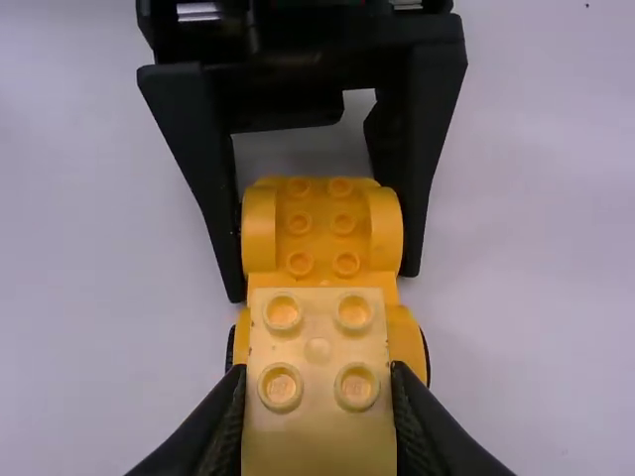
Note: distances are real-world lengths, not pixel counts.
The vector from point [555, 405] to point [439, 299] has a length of 2.1 in.
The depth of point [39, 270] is 5.9 in.
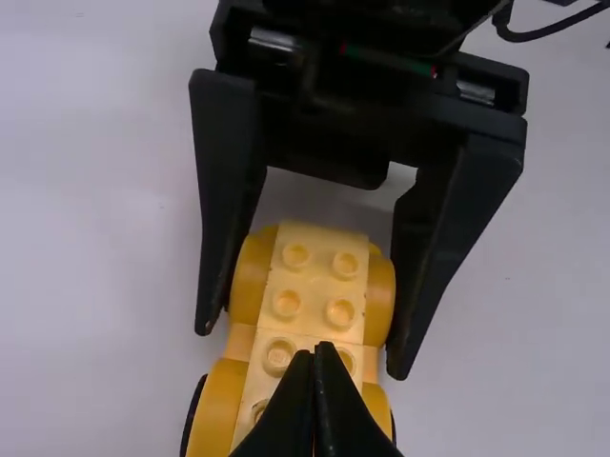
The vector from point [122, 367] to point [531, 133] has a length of 9.8 in.
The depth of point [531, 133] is 8.9 in.
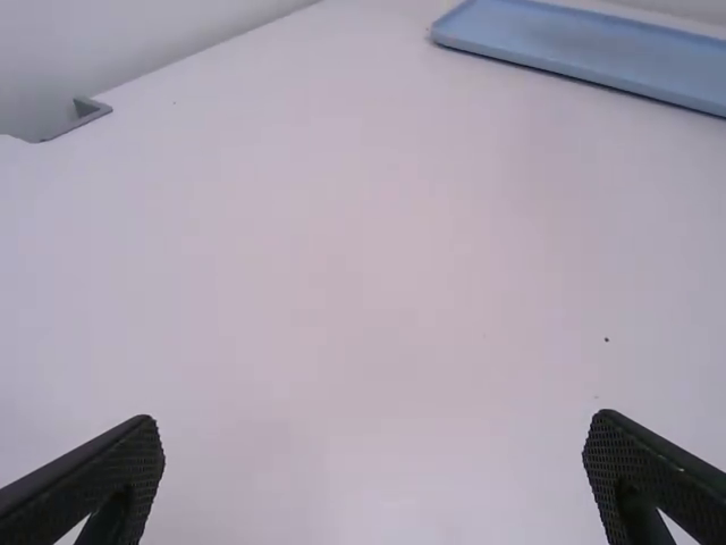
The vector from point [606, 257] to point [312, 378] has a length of 7.7 in.
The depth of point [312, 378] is 7.6 in.
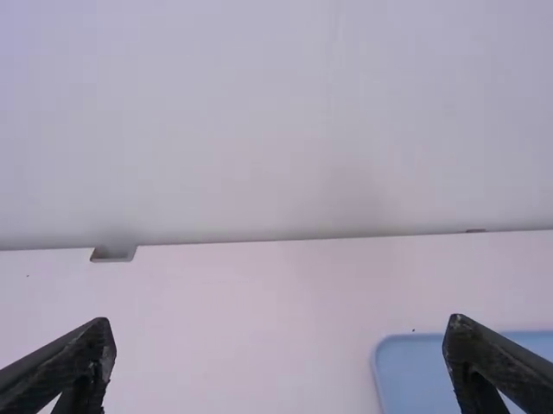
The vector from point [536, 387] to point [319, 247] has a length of 18.0 in.
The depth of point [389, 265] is 19.3 in.
